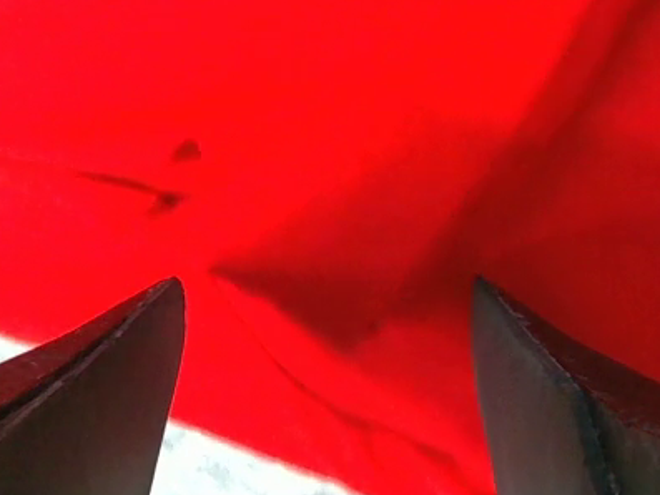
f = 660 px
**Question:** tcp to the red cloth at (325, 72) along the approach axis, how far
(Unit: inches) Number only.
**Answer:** 1.6

